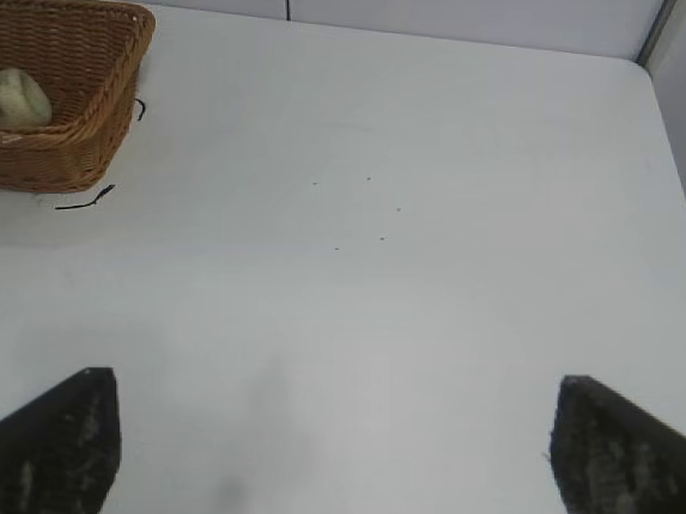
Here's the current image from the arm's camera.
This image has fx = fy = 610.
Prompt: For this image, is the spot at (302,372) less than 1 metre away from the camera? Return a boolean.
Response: True

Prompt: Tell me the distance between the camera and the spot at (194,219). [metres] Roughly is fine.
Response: 0.49 metres

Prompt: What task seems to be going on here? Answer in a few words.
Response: Possibly picking or placing items, but it's unclear

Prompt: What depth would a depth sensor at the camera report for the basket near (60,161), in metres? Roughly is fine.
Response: 0.46 metres

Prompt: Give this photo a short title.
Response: Wicker basket on a white table

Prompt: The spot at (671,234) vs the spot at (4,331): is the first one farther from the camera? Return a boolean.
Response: True

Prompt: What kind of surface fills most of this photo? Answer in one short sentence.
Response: It is a plain, smooth white tabletop with a few small dark marks.

